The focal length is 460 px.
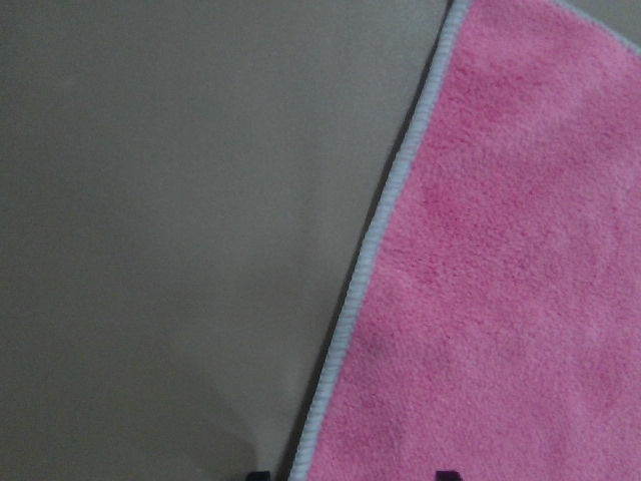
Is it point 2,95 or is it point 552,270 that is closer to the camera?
point 2,95

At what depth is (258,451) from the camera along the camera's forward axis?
161 mm

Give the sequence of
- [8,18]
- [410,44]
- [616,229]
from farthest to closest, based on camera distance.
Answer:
[616,229], [410,44], [8,18]

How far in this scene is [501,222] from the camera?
18.2 centimetres

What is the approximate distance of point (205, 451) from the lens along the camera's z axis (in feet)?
0.510

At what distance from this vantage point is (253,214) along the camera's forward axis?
0.158 m

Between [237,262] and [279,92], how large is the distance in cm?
6.0

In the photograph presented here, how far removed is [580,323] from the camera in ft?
0.636

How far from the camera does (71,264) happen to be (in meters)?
0.143

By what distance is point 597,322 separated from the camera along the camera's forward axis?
0.197 meters

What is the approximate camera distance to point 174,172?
0.151m

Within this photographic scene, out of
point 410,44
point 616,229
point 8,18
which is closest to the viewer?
point 8,18

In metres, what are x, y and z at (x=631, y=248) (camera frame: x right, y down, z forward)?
(0.135, 0.002, 0.201)

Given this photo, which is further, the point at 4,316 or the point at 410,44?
the point at 410,44

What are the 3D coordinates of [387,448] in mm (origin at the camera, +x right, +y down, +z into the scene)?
(25, 76, 171)

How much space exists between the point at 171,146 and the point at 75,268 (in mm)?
48

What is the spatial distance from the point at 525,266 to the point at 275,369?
0.106 meters

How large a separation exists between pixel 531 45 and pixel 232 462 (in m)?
0.196

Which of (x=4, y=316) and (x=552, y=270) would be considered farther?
(x=552, y=270)

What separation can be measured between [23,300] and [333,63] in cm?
12.6

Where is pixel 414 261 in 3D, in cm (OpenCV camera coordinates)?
(3.5, 0.7, 17.4)

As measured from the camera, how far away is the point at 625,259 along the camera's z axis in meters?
0.200

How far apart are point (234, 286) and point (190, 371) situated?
31 millimetres
